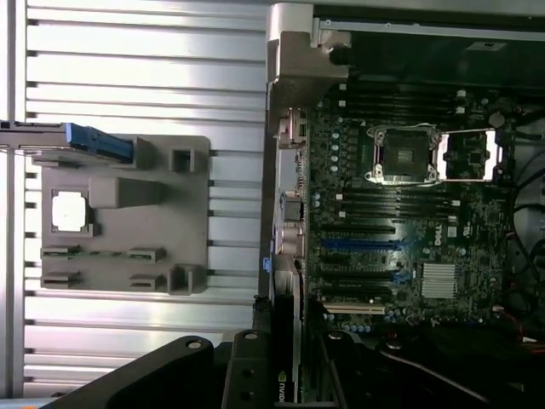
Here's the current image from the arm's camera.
Q1. I want to know how far the square metal-framed processor socket at (404, 153) is from the spot at pixel (46, 365). No need to be exact. Reply in plain English.
A1. ~558 mm

Q2. I want to know how far the spot at pixel (118, 210) is from the spot at pixel (171, 353). No need to be exact. Reply in plain English.
A2. ~390 mm

Q3. I want to know how far the spot at pixel (28, 42) is from the spot at pixel (461, 123). No need to be exact. Reply in plain English.
A3. ~574 mm

Q4. I want to know how far the spot at pixel (89, 377) is from the spot at pixel (158, 319). No need to be exact. Reply in plain English.
A4. ~126 mm

Q5. Measured from the camera, is the square metal-framed processor socket at (404, 153) farther than the spot at pixel (171, 353)?
A5. yes

Q6. Given 1000 mm, is the spot at pixel (28, 42) nearer the camera than that?
A6. yes

Q7. The spot at pixel (89, 377) is how far from the camera? No need to be exact. Reply in plain English.
A7. That's 456 mm.

